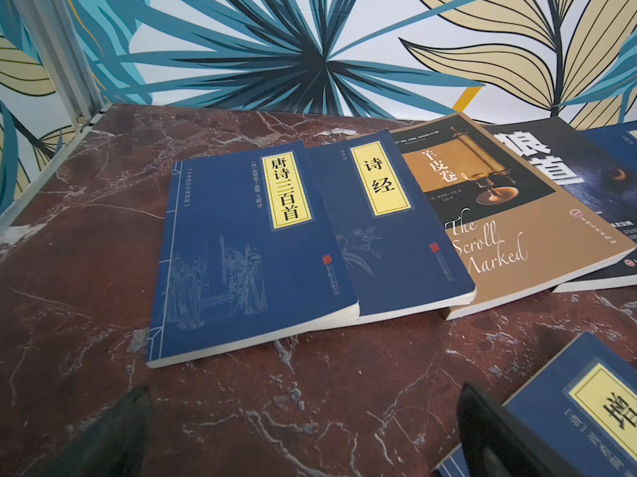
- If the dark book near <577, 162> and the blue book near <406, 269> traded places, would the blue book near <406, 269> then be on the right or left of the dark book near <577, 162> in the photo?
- right
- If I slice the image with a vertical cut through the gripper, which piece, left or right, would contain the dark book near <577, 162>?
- right
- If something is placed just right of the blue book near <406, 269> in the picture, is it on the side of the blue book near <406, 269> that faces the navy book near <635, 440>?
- yes
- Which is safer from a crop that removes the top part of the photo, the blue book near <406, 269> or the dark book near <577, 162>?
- the blue book
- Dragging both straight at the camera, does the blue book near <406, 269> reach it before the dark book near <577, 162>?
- yes
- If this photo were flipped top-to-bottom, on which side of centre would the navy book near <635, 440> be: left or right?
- right
